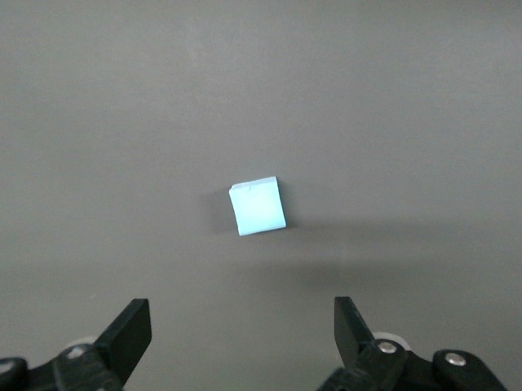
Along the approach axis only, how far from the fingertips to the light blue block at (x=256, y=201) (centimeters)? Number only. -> 24.2
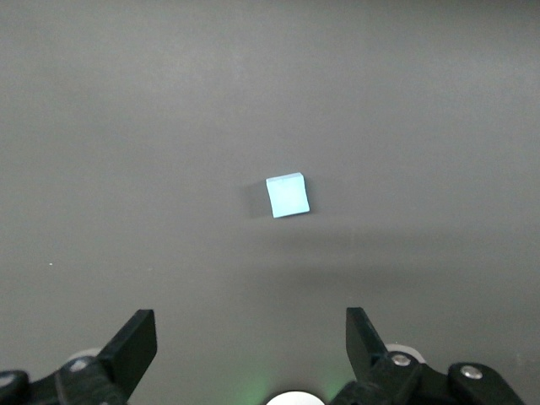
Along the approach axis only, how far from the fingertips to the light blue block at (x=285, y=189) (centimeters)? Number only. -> 37.8
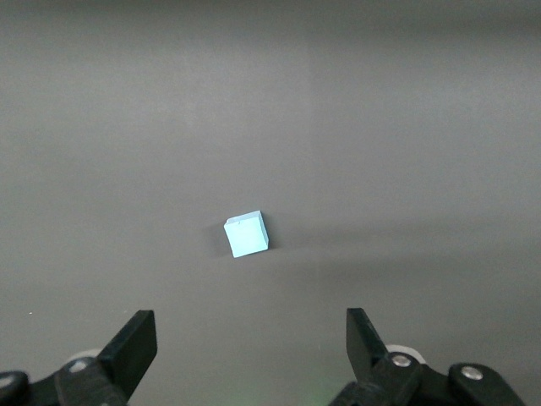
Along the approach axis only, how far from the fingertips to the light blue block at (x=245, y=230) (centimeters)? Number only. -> 39.4
